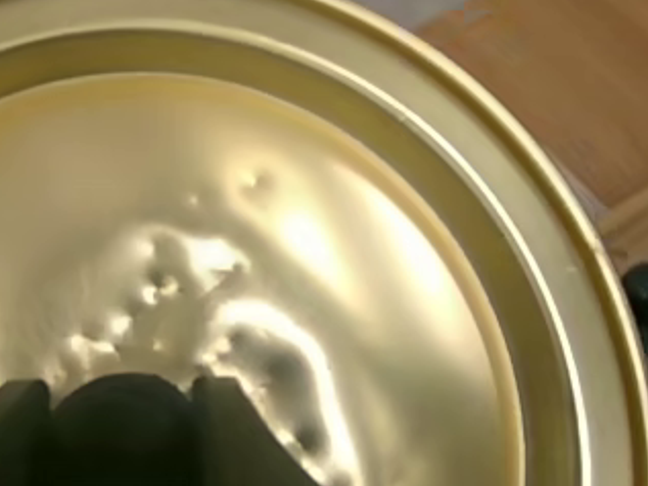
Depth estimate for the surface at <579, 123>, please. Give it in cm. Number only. 43.3
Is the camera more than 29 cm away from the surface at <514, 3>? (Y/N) Y
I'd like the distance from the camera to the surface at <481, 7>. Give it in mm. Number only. 467
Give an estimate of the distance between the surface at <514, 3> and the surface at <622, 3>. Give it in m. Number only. 0.060
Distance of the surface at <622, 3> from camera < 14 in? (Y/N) N
